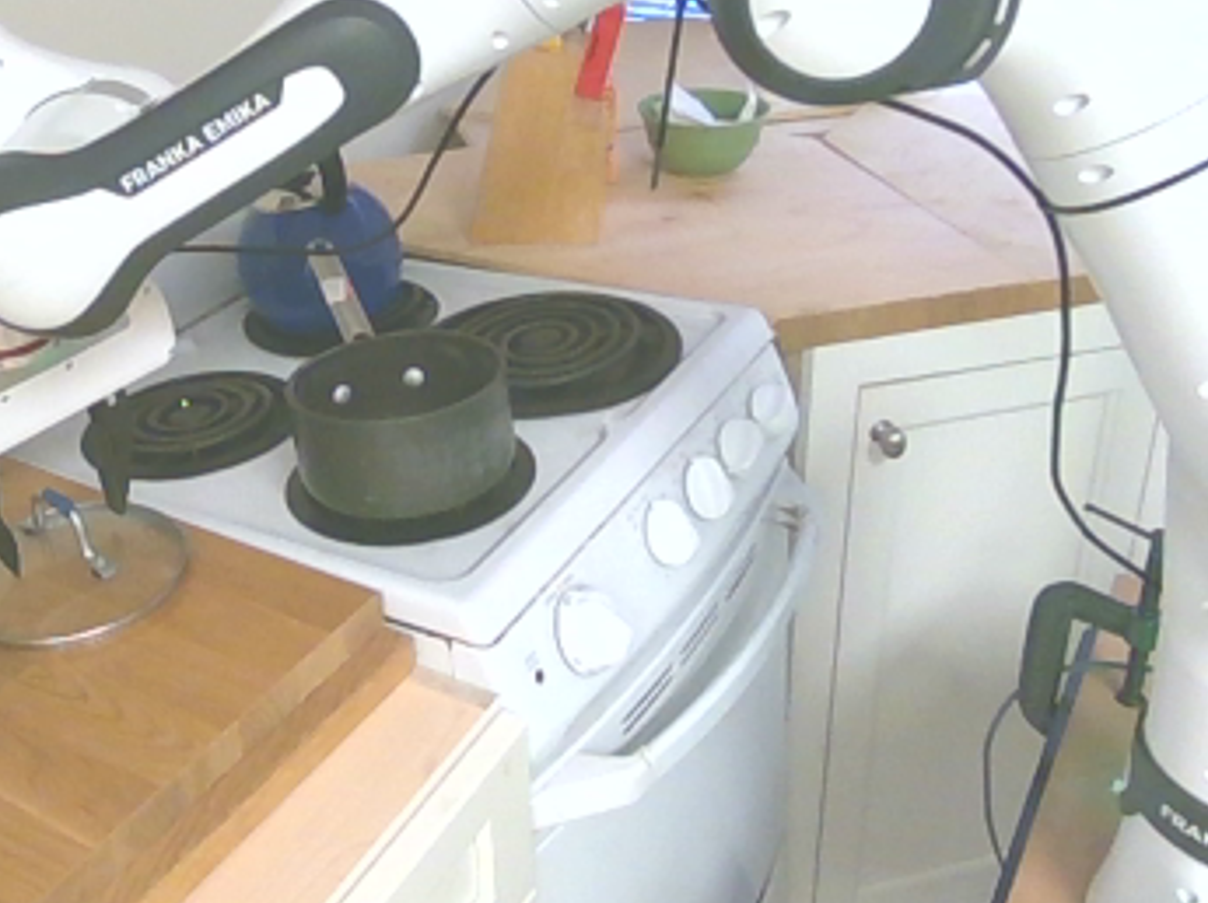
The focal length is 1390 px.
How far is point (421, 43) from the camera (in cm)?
62.9
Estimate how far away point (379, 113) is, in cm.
63.2
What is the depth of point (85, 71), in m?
0.748
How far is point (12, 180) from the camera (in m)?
0.652
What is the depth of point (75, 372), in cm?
86.2
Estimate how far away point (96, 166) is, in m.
0.643
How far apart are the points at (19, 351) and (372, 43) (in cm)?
32.4
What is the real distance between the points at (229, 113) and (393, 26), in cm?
8.4
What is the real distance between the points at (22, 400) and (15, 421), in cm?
1.4
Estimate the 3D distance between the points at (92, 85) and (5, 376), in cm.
19.8
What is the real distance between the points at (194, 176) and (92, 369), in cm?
26.8
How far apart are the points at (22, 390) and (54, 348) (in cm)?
3.1
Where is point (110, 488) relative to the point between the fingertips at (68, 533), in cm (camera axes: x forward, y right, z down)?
1.7, 2.4, -2.8
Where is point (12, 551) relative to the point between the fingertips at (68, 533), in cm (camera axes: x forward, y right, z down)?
-4.0, -2.6, 0.4
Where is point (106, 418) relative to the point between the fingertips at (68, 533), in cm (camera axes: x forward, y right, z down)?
-2.3, 3.0, -7.8
